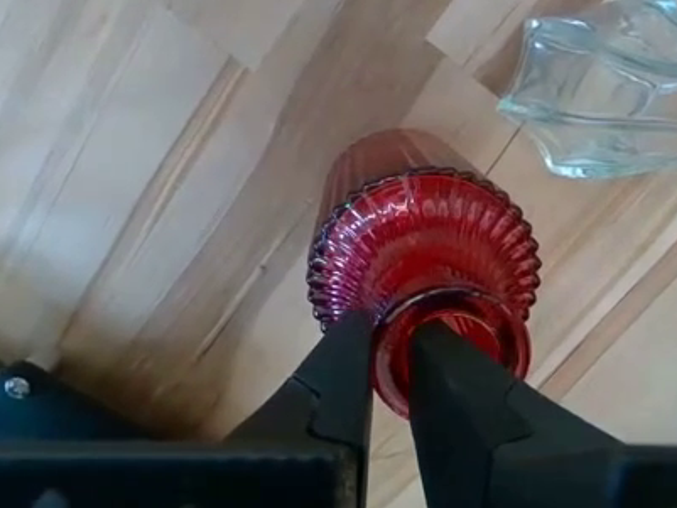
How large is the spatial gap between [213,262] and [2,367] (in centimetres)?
11.1

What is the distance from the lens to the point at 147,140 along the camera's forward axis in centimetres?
21.6

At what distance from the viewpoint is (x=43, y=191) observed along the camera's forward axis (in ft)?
0.736

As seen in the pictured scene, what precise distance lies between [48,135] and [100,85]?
31 millimetres

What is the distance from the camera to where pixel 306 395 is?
70mm

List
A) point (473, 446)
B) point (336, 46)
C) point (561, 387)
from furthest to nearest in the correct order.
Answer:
point (561, 387)
point (336, 46)
point (473, 446)

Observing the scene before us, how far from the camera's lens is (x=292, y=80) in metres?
0.207

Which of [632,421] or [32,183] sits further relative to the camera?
[632,421]

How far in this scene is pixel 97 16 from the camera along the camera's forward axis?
0.202m

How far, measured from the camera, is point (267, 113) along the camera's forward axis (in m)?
0.211

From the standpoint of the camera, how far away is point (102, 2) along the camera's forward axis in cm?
20.0

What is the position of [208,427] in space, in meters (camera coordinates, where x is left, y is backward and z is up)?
(0.061, -0.257, -0.081)

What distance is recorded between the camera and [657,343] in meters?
0.236

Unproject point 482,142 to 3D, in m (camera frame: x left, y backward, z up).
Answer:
(-0.056, -0.211, 0.043)

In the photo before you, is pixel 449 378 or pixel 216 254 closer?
pixel 449 378

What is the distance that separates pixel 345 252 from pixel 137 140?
131mm

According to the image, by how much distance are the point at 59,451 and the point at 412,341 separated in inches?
2.50
